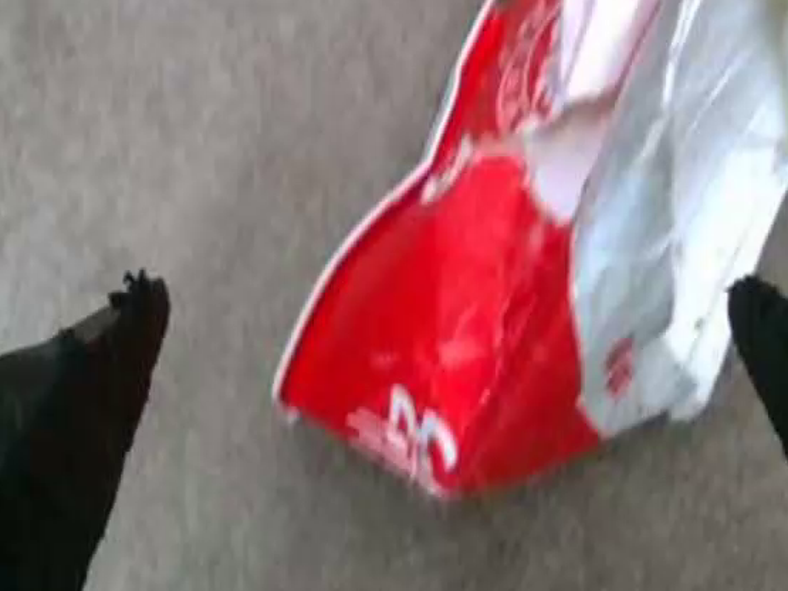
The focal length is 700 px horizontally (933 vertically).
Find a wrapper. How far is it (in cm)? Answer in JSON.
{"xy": [518, 308], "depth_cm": 13.4}
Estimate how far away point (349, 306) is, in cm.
15.8
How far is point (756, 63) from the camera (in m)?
0.154
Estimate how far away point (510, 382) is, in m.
0.130
